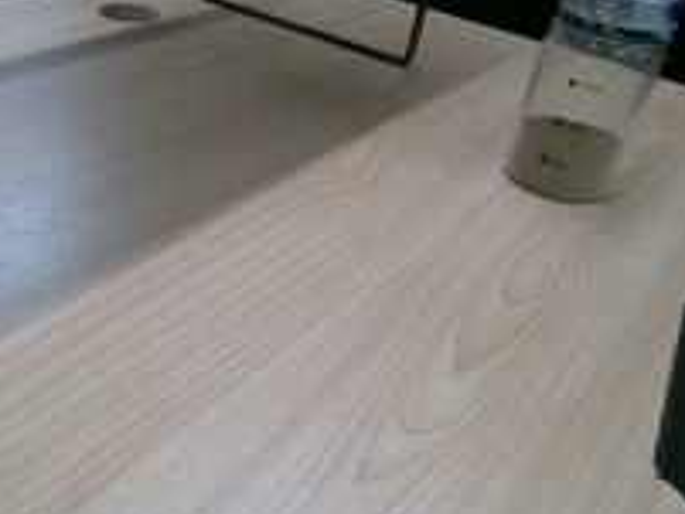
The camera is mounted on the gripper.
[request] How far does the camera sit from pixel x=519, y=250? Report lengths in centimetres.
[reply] 41.5 centimetres
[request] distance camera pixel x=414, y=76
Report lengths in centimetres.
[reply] 62.9 centimetres
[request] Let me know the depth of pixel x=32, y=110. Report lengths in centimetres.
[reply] 45.8 centimetres
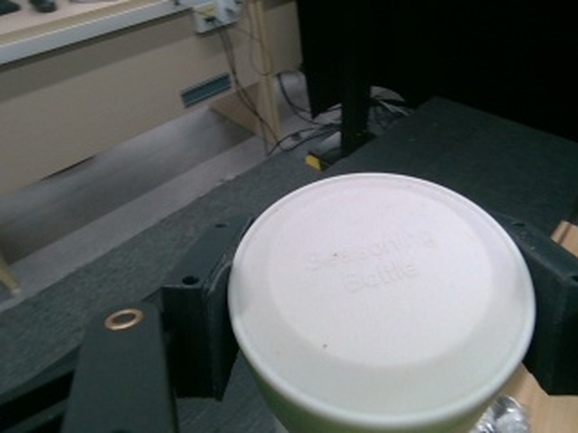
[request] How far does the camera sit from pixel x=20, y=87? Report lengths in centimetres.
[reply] 124.4 centimetres
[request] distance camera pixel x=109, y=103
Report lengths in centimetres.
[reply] 142.7 centimetres
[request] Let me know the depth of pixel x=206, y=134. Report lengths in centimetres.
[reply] 219.7 centimetres
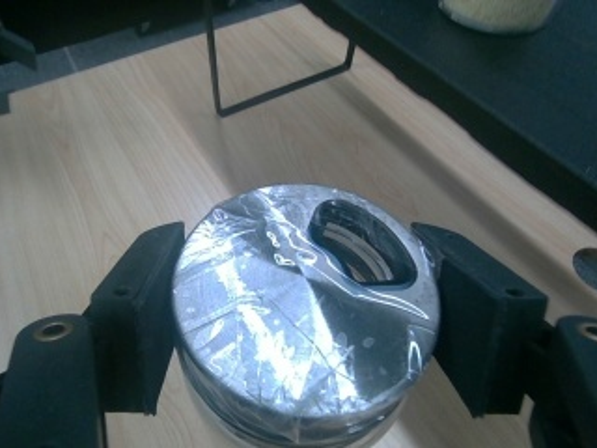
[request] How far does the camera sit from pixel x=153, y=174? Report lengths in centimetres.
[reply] 51.4 centimetres
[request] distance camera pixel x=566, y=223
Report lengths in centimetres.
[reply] 49.7 centimetres
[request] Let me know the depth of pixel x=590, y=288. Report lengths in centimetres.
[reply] 44.5 centimetres
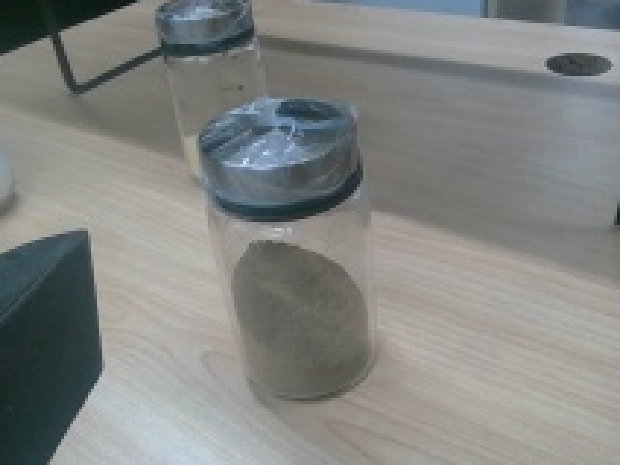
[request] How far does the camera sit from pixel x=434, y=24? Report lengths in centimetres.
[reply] 68.7 centimetres
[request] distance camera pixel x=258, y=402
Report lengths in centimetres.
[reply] 28.0 centimetres
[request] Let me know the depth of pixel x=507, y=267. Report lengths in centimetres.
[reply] 33.2 centimetres
